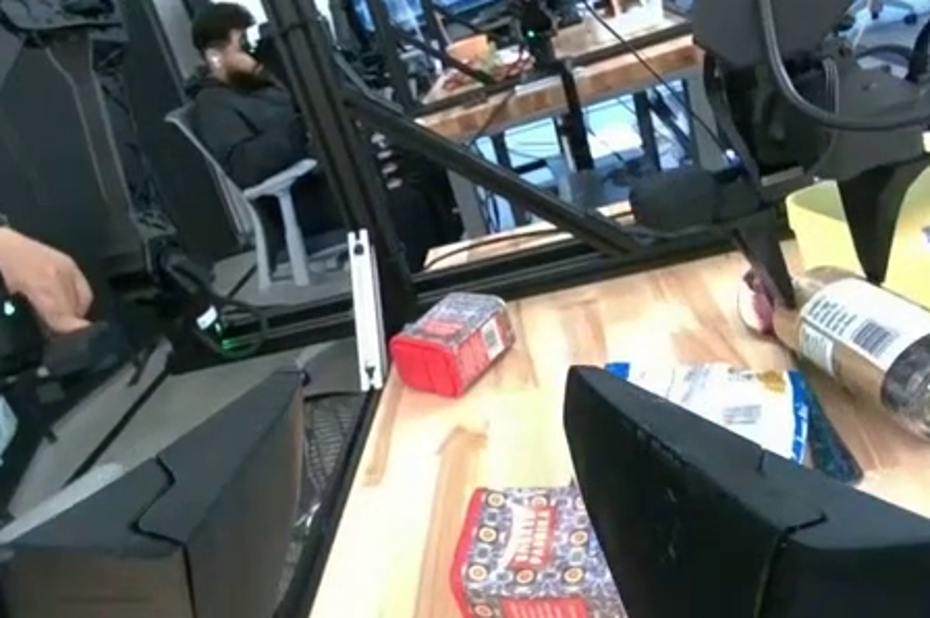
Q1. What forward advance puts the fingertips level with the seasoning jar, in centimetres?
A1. 20.9 centimetres

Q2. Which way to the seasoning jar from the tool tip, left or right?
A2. right

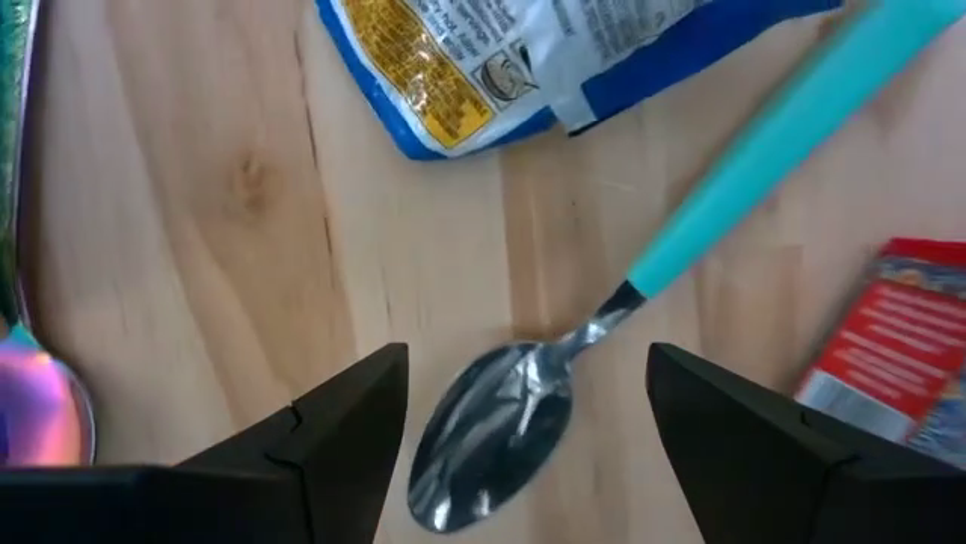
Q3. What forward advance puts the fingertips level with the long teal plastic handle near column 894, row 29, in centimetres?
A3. 3.4 centimetres

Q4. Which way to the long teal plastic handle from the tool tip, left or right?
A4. right

